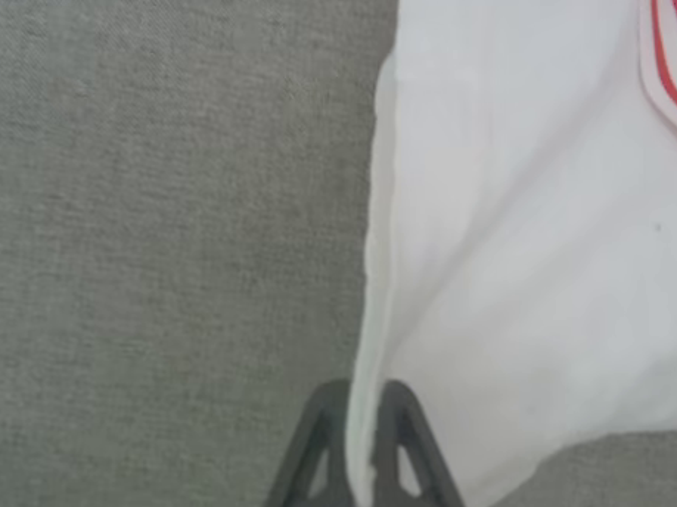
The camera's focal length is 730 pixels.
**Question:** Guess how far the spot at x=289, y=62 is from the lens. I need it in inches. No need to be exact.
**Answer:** It's roughly 8 in from the lens.

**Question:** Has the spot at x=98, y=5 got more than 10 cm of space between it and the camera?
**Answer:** yes

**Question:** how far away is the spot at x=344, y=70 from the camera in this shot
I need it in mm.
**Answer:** It's roughly 194 mm from the lens.

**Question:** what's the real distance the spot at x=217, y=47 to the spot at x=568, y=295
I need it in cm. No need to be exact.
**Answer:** It comes to 11 cm.

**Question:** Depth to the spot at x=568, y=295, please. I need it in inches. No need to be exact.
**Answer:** That's 5 in.

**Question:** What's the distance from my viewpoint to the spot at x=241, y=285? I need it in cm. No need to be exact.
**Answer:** 18 cm from the camera.

